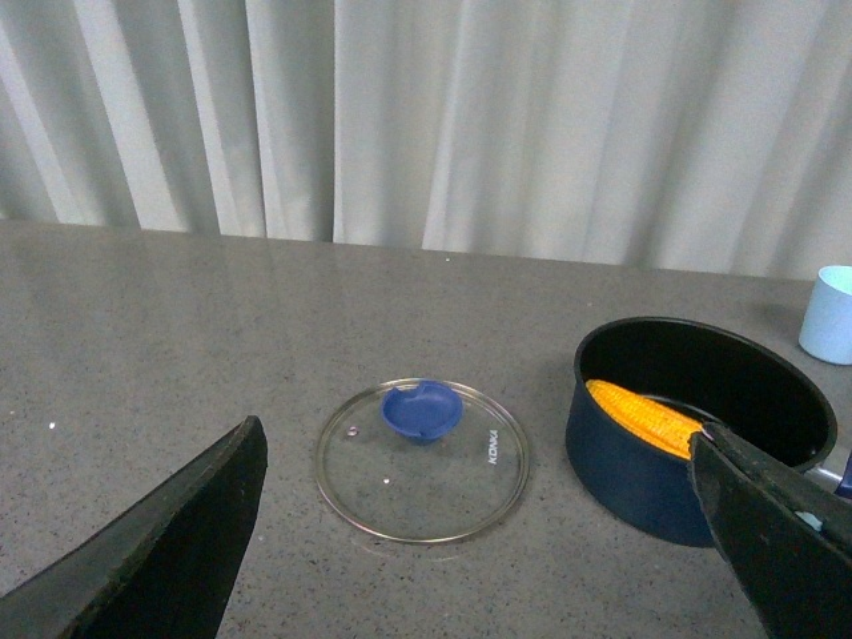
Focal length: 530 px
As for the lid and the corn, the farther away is the lid.
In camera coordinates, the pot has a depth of 34 centimeters.
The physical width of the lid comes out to 17 centimeters.
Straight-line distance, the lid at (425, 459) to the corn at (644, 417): 17 centimeters.
